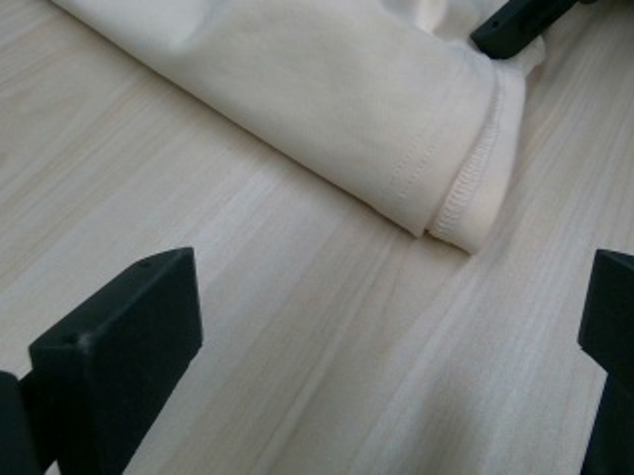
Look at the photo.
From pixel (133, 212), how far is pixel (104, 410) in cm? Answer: 11.5 cm
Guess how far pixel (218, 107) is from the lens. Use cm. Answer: 18.9 cm
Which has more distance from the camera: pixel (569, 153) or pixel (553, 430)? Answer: pixel (569, 153)
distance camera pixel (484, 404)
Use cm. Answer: 13.2 cm
